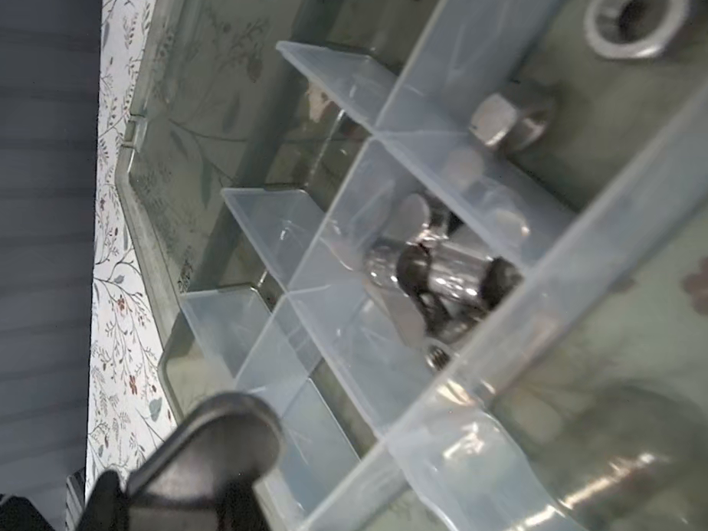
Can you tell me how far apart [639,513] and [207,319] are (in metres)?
0.183

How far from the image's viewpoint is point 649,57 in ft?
0.572

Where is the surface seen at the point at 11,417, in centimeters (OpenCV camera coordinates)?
(-43.8, 19.4, 59.5)

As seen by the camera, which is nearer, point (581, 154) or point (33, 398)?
point (581, 154)

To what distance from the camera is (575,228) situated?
0.478ft

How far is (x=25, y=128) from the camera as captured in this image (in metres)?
0.508

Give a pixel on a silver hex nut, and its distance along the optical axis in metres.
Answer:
(636, 13), 0.185 metres

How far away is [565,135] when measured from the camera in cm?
20.3

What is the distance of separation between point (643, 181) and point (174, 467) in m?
0.120

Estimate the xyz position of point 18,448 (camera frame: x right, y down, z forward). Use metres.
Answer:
(-0.439, 0.237, 0.614)

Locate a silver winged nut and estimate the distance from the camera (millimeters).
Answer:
(207,442), 83 millimeters

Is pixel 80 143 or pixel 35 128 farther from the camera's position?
pixel 80 143

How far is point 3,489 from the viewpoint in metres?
0.614

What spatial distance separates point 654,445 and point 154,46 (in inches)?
14.37

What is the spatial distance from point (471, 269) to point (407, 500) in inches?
4.66

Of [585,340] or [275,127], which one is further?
[275,127]

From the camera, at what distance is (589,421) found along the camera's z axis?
21.0cm

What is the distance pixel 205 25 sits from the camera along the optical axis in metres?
0.337

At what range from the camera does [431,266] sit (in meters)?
0.210
